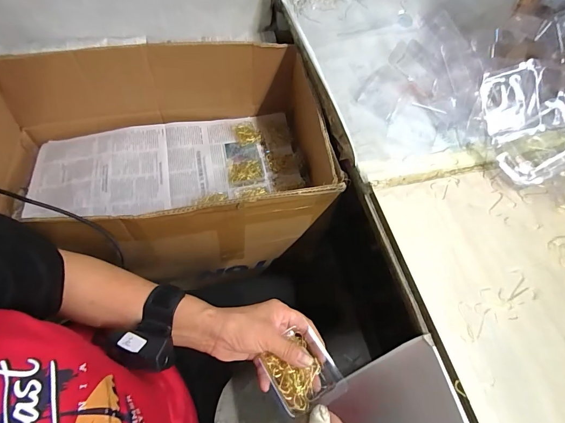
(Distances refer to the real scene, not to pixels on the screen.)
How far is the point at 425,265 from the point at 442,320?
65 mm

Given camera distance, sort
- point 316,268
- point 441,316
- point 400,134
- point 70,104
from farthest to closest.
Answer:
1. point 316,268
2. point 70,104
3. point 400,134
4. point 441,316

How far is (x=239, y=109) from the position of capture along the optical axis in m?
0.762

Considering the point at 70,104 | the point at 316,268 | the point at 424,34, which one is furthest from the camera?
the point at 316,268

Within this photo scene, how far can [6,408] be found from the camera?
8.02 inches

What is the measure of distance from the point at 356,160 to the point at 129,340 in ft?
1.181

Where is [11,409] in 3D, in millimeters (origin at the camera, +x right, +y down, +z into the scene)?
(-176, 128, 206)

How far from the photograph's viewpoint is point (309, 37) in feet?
2.019

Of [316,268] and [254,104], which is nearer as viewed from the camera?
[254,104]

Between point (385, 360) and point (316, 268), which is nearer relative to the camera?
point (385, 360)

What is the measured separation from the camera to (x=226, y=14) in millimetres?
698

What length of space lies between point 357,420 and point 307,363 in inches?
4.38

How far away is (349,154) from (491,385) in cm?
31.5

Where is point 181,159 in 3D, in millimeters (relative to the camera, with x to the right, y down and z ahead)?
(-220, -115, 712)

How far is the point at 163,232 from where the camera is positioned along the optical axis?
1.569 ft

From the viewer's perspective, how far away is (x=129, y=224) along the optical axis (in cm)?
43.9

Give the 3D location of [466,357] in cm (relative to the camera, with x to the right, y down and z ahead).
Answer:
(18.9, 15.1, 35.2)

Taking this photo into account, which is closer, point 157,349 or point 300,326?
point 157,349

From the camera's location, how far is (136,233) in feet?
1.532

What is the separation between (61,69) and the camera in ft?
1.986

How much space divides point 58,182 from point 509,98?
81.1cm

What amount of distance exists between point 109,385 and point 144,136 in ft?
1.872

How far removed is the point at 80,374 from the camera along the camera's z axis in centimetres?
25.3
